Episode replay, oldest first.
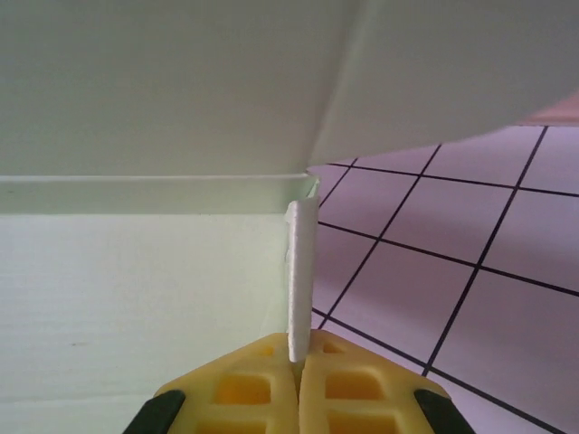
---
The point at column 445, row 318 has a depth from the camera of 29 centimeters.
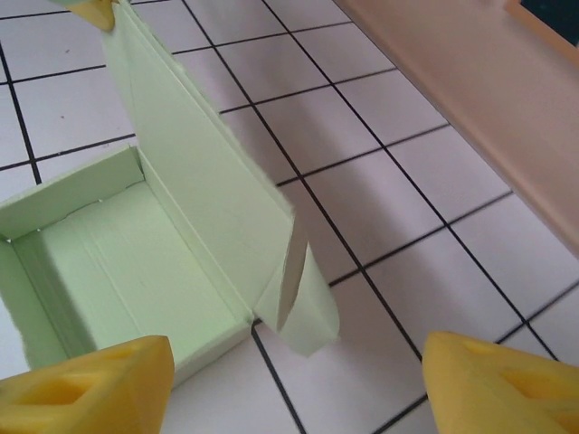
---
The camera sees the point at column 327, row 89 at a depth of 40 centimeters.
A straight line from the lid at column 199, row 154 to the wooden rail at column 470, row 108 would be 36 centimeters long.
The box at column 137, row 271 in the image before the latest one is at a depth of 11 centimeters.
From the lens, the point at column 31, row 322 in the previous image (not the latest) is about 11 centimeters away.
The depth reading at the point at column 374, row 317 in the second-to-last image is 32 centimeters.
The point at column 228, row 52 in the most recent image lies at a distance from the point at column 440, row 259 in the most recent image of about 31 centimeters.
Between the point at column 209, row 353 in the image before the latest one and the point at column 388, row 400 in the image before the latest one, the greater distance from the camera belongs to the point at column 209, row 353 in the image before the latest one.
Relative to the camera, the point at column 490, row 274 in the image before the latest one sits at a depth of 30 centimeters.
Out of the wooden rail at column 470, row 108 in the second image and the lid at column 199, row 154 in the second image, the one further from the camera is the wooden rail.
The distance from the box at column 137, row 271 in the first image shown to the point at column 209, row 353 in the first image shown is 3 centimeters.
